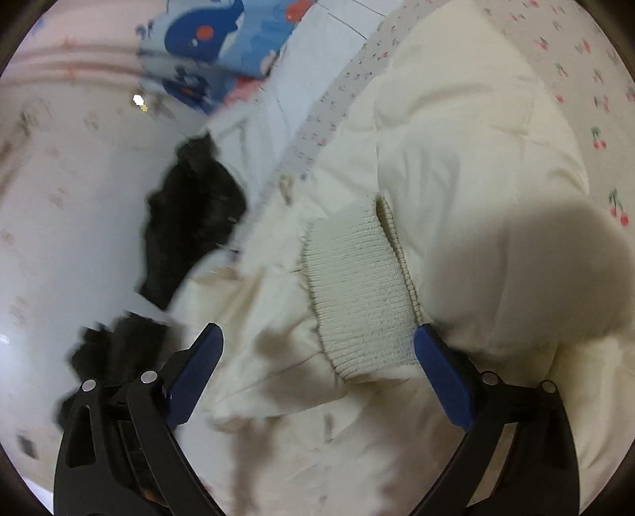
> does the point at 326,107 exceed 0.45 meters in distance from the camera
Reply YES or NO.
NO
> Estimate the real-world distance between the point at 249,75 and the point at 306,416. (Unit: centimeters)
Just about 88.4 centimeters.
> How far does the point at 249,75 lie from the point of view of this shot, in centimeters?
61.3 centimeters from the camera.
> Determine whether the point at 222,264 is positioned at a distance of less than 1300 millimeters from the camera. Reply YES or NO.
YES
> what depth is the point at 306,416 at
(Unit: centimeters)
19.7 centimeters.
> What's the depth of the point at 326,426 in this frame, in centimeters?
It's 17.5 centimeters away.
